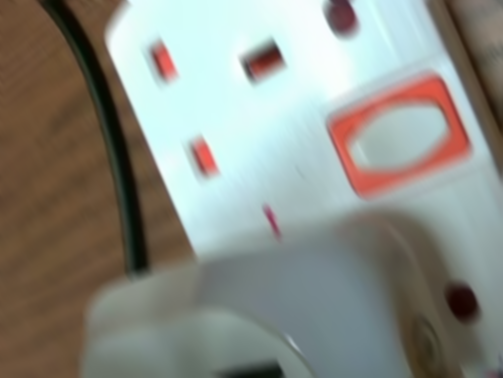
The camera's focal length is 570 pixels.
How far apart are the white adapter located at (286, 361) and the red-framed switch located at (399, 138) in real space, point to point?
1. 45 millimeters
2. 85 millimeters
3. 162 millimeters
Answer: 1.
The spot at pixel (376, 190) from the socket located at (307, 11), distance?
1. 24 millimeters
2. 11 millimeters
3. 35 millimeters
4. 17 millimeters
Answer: 3.
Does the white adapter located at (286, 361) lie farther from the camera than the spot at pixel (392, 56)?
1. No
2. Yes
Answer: 1.
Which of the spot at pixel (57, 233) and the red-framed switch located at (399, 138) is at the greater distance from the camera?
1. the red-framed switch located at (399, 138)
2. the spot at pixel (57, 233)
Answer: 2.
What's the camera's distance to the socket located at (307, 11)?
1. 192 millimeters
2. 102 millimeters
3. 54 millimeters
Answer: 2.
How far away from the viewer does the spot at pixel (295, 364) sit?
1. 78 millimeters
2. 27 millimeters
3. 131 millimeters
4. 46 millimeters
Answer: 1.
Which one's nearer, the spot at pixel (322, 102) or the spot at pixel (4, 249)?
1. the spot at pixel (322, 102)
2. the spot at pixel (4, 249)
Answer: 1.
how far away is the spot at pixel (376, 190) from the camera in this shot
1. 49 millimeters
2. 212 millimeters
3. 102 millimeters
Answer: 3.
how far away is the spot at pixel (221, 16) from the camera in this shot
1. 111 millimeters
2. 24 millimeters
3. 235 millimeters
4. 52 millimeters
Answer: 1.
